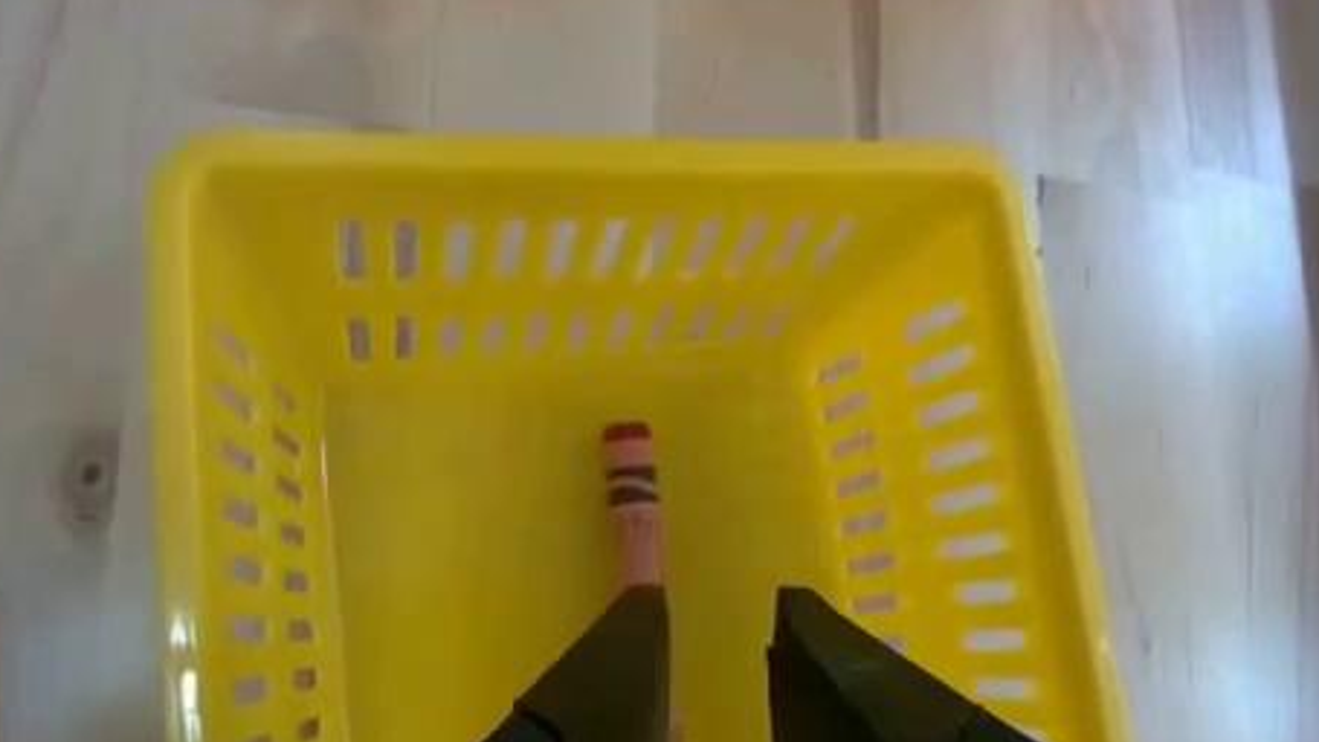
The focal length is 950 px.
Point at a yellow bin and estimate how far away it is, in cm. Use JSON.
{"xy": [247, 546], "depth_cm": 11.1}
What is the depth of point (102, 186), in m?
0.15
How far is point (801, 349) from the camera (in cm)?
16.8
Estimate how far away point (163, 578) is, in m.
0.10
